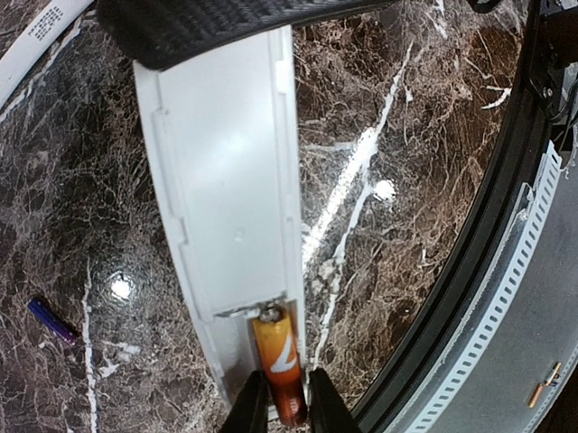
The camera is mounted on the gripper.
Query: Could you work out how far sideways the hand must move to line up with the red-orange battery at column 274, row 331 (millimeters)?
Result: 4 to the left
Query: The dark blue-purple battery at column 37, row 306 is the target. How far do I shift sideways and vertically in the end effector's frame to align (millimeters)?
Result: 169 to the left; 33 down
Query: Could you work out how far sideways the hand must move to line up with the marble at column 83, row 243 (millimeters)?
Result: 129 to the left
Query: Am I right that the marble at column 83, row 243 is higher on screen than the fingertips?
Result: Yes
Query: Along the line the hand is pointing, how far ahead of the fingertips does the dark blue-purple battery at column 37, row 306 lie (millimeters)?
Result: 58
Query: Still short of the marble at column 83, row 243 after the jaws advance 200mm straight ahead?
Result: No
